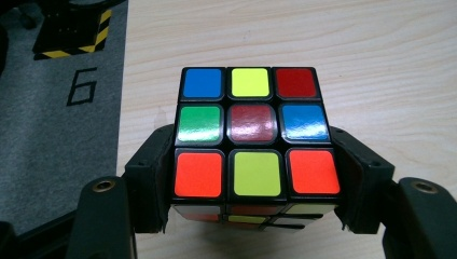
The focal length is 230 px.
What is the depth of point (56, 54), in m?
1.19
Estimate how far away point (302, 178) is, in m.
0.07
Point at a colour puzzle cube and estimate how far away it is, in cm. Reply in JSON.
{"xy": [255, 175], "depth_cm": 6.9}
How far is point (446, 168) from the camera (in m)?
0.14
